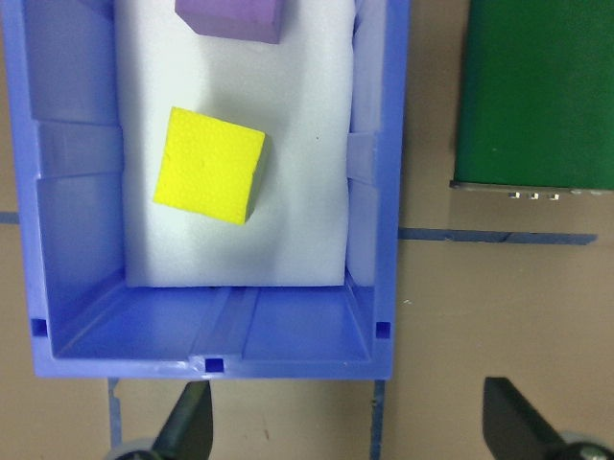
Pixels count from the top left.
Prompt: Please verify whether the lens is less than 20 centimetres from the surface at column 209, row 102.
Response: no

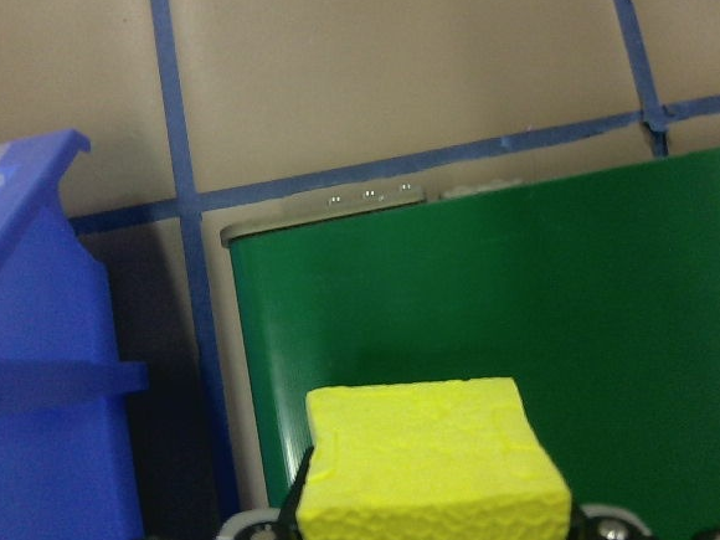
Prompt: Please verify whether the lens is less than 23 centimetres from the surface at column 716, row 103.
Response: no

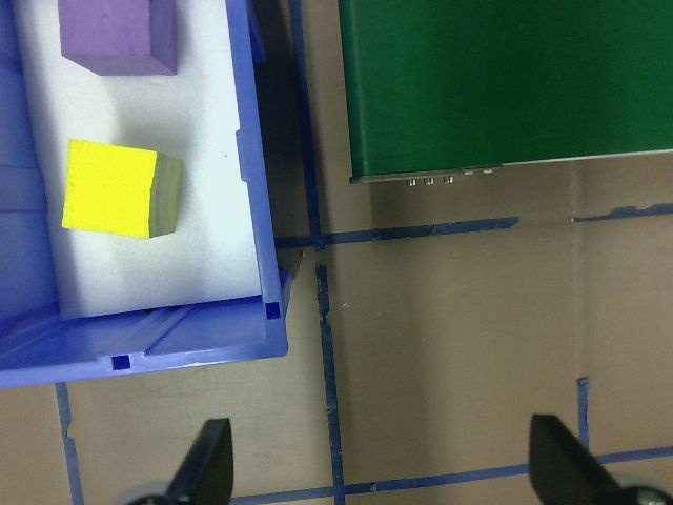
Prompt: Please verify whether the lens is less than 80 centimetres from the surface at column 362, row 375.
Response: yes

